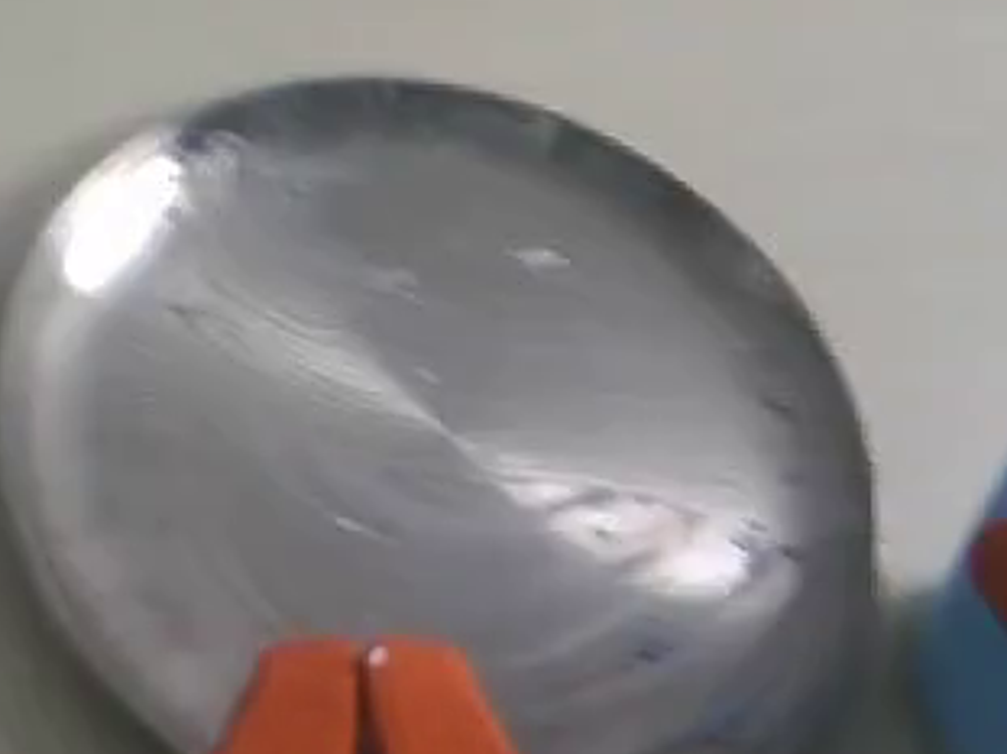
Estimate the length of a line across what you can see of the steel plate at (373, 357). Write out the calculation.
Actual span ~ 25.3 cm
Edge pixels: (1, 346), (868, 548)
Span in pixels = sqrt((868 - 1)**2 + (548 - 346)**2) = 890 px
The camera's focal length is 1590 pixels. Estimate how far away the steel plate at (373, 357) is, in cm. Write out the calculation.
Depth = focal length * actual span / span in pixels = 1590 * 25.3 / 890 = 45.2 cm
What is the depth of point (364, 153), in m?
0.513
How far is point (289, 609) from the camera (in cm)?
41.6
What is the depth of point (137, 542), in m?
0.416
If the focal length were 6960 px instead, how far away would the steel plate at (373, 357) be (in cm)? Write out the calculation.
Depth = focal length * actual span / span in pixels = 6960 * 25.3 / 890 = 197.9 cm
